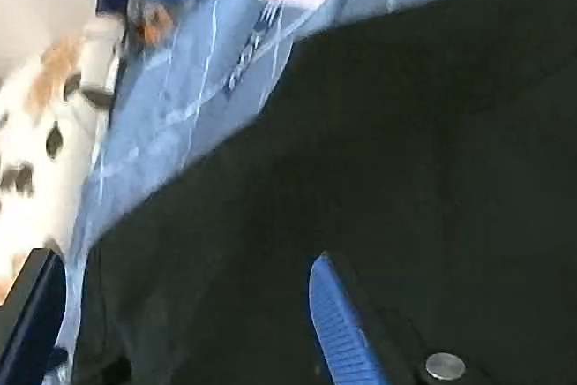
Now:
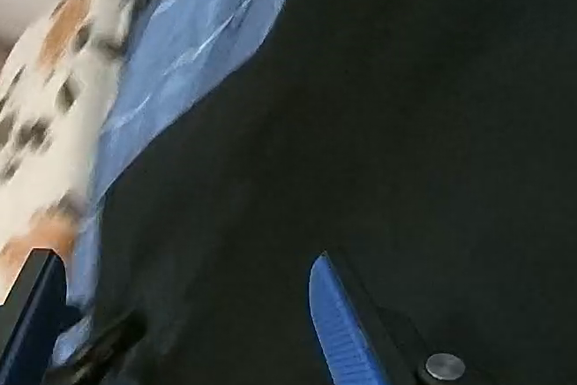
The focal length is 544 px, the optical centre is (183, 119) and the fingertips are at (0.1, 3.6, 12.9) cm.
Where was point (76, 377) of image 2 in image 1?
out of view
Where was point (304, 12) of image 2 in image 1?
[303, 82]
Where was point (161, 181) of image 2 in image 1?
[150, 235]
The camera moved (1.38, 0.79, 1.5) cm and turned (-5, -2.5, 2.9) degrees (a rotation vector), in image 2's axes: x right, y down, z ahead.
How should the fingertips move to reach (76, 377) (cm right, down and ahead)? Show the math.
In image 1: out of view, so can't triangulate
Depth by eye ≈ 27.0 cm
Right of the camera ≈ -5.9 cm
Down from the camera ≈ 14.1 cm
From the fingertips = (right, down, depth) - fingertips = (-5.9, 14.1, 27.0) - (0.1, 3.6, 12.9) = (-6.0, 10.5, 14.1) cm
Between the fingers? no
